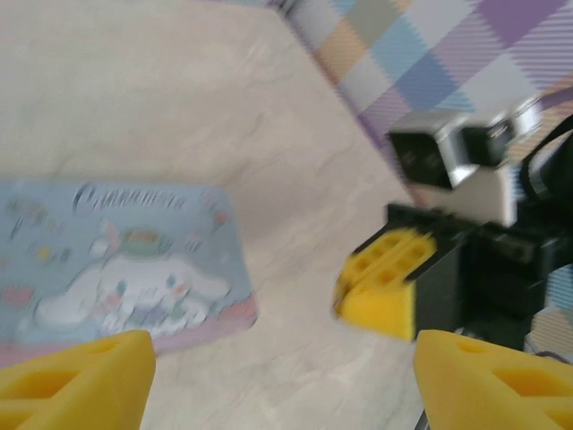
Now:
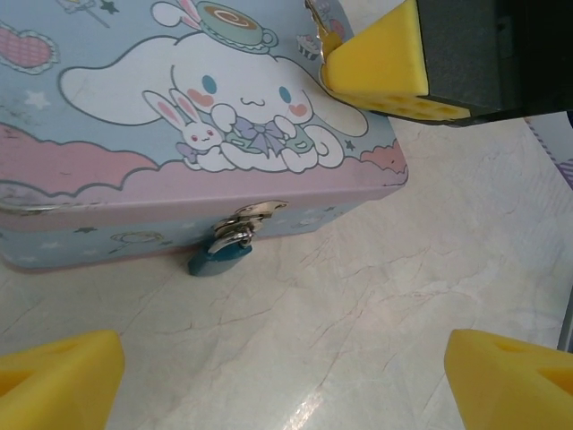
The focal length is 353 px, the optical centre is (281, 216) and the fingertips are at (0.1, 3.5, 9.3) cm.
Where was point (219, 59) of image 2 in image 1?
[129, 268]
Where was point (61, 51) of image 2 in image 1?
[37, 290]
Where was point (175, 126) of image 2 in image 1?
[98, 319]
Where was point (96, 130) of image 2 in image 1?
[54, 332]
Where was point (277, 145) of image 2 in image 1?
[161, 317]
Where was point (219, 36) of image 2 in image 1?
[131, 252]
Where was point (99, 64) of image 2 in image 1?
[57, 293]
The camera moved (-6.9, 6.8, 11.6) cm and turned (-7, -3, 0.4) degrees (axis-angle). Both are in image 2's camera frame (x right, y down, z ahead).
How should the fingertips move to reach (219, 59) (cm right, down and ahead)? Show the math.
Same point in image 1: (129, 268)
Lens distortion: small
Without the rotation = (129, 268) rotated by (7, 3, -0.4) degrees = (152, 225)
Disparity in y = 225 - 59 = 166 px
Pixels from centre = 225 - 216 = 9 px
Depth = (focal length * move down - pixels from centre * move ahead) / disparity = (353 * 6.8 - 9 * 11.6) / 166 = (2400.4 - 104.4) / 166 = 2296 / 166 = 13.8 cm
Right of the camera = (x - centre x) * depth / focal length = (219 - 281) * 13.8 / 353 = -2.4 cm
Down from the camera = (y - centre y) * depth / focal length = (59 - 216) * 13.8 / 353 = -6.1 cm
Offset = (right, down, depth) - fingertips = (-2.4, -6.1, 13.8) - (0.1, 3.5, 9.3) = (-2.5, -9.6, 4.5) cm
If I closed now, would that point be between the fingertips? no
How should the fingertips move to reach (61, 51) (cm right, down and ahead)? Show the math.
Same point in image 1: (37, 290)
Lens distortion: small
Without the rotation = (37, 290) rotated by (7, 3, -0.4) degrees = (68, 246)
Disparity in y = 246 - 51 = 195 px
Pixels from centre = 246 - 216 = 30 px
Depth = (focal length * move down - pixels from centre * move ahead) / disparity = (353 * 6.8 - 30 * 11.6) / 195 = (2400.4 - 348) / 195 = 2052.4 / 195 = 10.5 cm
Right of the camera = (x - centre x) * depth / focal length = (61 - 281) * 10.5 / 353 = -6.5 cm
Down from the camera = (y - centre y) * depth / focal length = (51 - 216) * 10.5 / 353 = -4.9 cm
Offset = (right, down, depth) - fingertips = (-6.5, -4.9, 10.5) - (0.1, 3.5, 9.3) = (-6.6, -8.4, 1.2) cm
If I closed now, would that point be between the fingertips? no
